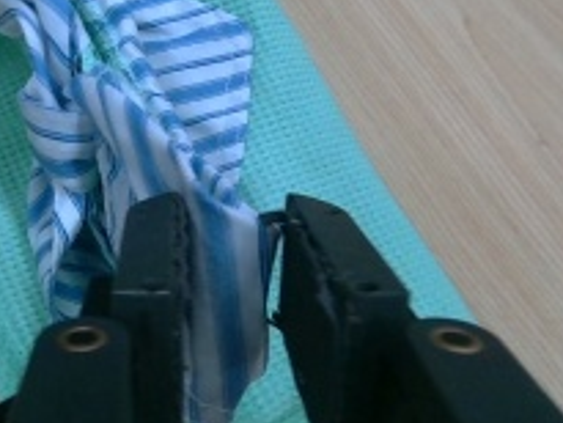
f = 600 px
Say whether the striped cloth near <149, 70> is located less than 200 mm from the camera that shot this. (yes/no) -> yes
How far is the spot at <297, 319> from me, looking through this camera? (in mm) -> about 93 mm
Note to self: check how much farther the spot at <553, 37> is from the camera than the spot at <196, 12>. (in mm) -> about 92 mm
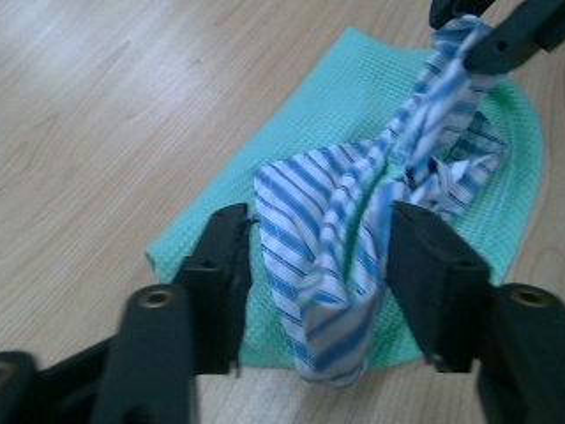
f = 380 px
Say whether the spot at <553, 396> is located less than 80 mm from the camera that shot this. (yes/no) -> yes
How far is the striped cloth near <322, 212> from me, looking through this camera? (in mm) -> about 153 mm
Note to self: check how much farther the green cloth near <322, 98> is from the camera than the spot at <403, 119>. (in mm) -> about 30 mm
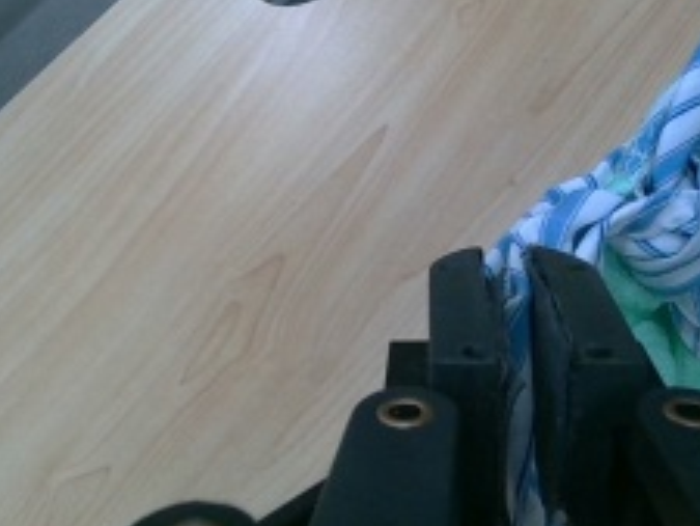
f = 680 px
Say whether the spot at <446, 101> is located less than 700 mm from the camera that shot this. (yes/no) -> yes
How far is the spot at <231, 45> from me, looking through this camera? (in mm) -> about 341 mm
Note to self: check how much farther the spot at <57, 141> is from the camera than the spot at <673, 29>. (in mm) -> about 64 mm
